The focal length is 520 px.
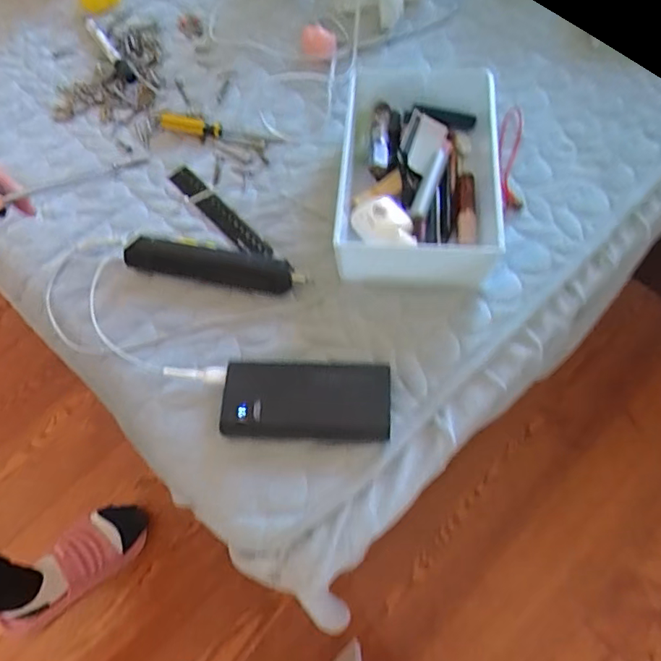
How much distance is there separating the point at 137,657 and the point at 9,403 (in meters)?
0.491

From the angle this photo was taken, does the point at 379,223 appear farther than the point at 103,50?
No

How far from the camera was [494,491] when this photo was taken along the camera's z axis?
2.814 feet

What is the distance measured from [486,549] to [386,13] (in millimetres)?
775

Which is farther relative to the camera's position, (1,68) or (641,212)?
(1,68)

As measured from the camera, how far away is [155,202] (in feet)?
1.818

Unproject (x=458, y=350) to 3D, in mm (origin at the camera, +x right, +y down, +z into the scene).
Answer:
(115, 18, 466)

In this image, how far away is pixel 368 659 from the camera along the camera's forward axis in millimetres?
777

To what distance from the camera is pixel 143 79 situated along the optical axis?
24.79 inches

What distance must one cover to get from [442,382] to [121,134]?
0.462 m

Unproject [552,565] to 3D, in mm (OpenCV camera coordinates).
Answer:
(348, 367, 810)

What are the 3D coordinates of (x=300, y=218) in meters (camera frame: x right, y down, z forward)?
(-0.031, -0.116, 0.539)

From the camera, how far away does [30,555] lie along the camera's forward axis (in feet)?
2.792

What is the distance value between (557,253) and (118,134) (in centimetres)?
50.1

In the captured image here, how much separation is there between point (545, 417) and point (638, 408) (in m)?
0.177

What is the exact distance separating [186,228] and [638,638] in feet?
2.864

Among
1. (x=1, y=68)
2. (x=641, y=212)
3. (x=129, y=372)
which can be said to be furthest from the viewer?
(x=1, y=68)

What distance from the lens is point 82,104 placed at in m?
0.622

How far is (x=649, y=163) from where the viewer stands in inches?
21.00

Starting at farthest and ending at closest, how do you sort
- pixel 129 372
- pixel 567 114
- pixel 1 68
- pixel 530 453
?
1. pixel 530 453
2. pixel 1 68
3. pixel 567 114
4. pixel 129 372

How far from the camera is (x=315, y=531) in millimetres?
416

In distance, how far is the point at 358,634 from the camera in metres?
0.787

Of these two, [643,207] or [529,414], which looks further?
[529,414]
